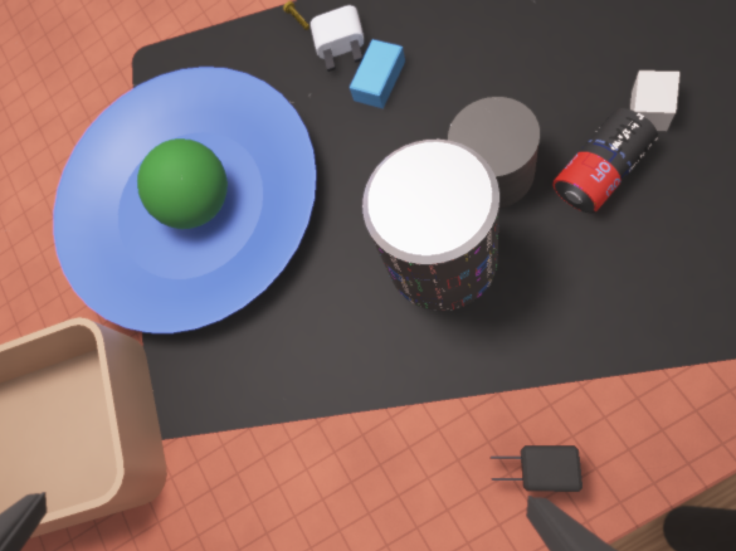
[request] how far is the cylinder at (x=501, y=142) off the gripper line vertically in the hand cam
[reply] up by 7.8 cm
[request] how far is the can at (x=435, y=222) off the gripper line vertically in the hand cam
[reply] up by 3.4 cm
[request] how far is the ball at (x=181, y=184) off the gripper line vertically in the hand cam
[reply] up by 5.1 cm
